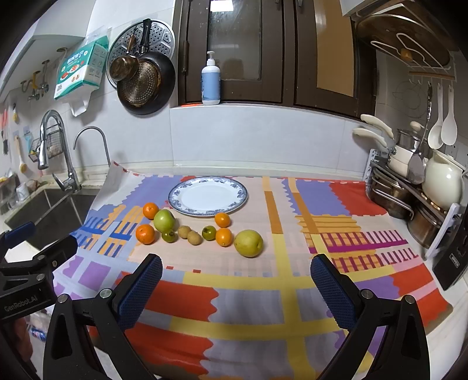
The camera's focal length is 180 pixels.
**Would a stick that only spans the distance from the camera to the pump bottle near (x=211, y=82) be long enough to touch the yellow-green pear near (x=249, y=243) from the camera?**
yes

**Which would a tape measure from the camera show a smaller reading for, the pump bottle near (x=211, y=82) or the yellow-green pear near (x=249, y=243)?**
the yellow-green pear

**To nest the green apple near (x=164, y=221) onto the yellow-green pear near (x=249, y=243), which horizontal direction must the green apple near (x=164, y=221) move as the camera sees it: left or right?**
right

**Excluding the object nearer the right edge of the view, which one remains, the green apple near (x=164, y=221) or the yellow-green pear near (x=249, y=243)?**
the green apple

